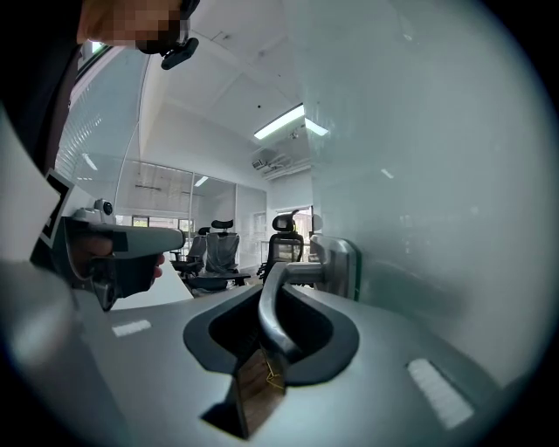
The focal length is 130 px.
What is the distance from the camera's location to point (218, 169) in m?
3.153

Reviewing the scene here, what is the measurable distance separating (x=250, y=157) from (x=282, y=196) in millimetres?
1634

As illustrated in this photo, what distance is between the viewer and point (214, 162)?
3053 mm

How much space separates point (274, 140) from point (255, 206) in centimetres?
202.5

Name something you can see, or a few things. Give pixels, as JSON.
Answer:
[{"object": "handle", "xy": [270, 319]}, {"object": "door pane", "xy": [436, 175]}]

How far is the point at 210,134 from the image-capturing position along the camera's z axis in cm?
287.5

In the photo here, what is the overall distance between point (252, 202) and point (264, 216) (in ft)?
2.033

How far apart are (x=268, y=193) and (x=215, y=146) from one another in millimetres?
2217

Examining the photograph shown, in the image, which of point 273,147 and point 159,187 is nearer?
point 159,187

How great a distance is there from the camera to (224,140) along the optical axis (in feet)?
10.523

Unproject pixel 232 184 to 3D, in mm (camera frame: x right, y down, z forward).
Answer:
(-1244, -1063, 3492)

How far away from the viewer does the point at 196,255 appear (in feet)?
7.438

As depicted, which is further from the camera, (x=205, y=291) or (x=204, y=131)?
(x=204, y=131)

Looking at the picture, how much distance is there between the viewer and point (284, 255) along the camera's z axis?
1.046m

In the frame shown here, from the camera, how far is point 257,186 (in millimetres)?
4101

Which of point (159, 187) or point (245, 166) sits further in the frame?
point (245, 166)

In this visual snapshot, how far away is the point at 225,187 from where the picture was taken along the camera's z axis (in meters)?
3.339

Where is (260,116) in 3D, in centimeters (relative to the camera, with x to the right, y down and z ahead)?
(-39.7, -251.7, 261.8)
